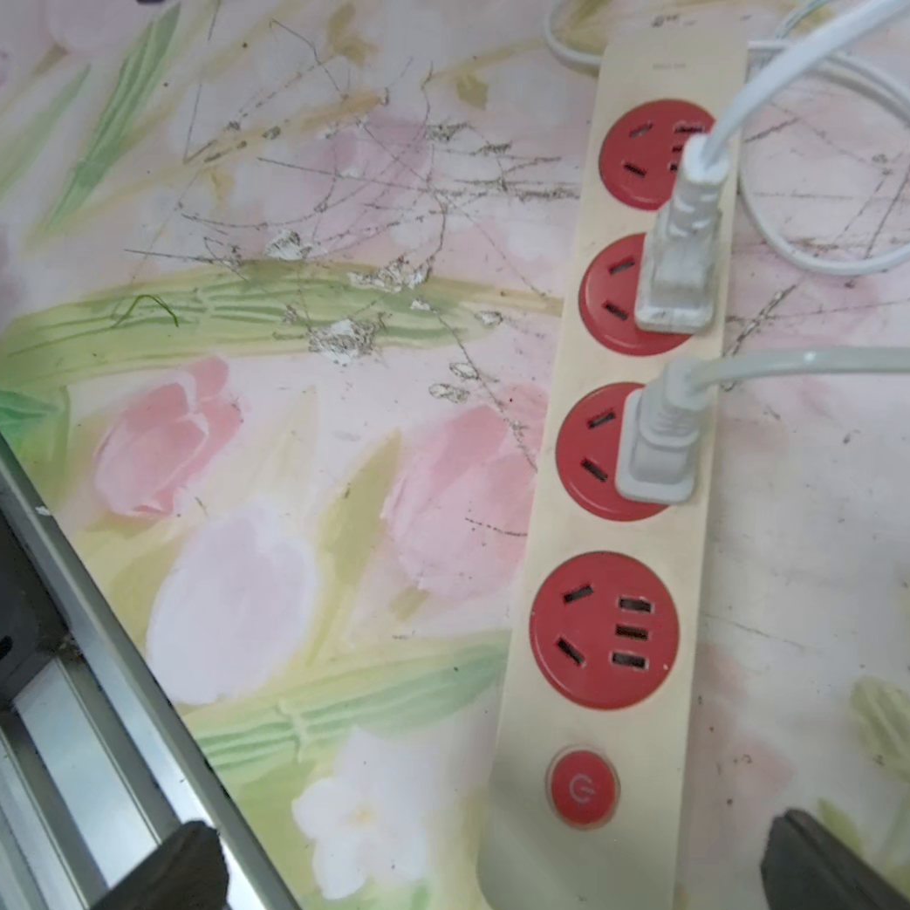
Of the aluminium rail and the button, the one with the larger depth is the aluminium rail.
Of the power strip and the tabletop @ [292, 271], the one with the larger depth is the tabletop.
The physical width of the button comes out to 0.6 in.
